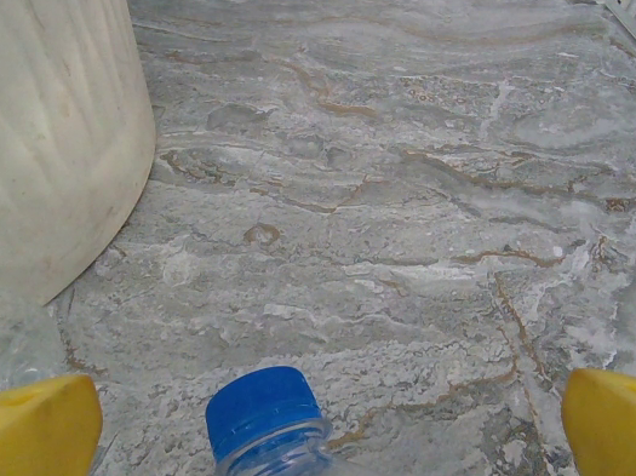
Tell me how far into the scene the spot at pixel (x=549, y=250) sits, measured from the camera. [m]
0.195 m
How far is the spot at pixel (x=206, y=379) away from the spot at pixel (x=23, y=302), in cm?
6.8 cm
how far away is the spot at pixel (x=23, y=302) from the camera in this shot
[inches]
6.4 in
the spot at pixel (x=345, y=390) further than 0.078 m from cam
Yes
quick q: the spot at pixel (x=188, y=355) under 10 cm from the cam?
No
